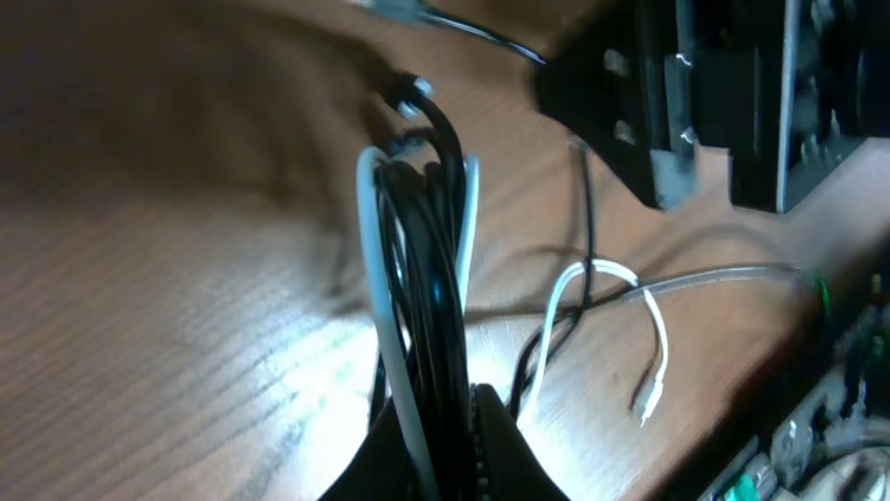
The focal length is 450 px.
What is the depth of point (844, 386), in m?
0.29
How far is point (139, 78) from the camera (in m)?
0.16
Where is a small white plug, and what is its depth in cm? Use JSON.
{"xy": [647, 398], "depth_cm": 27.1}
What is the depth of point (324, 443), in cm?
20.2
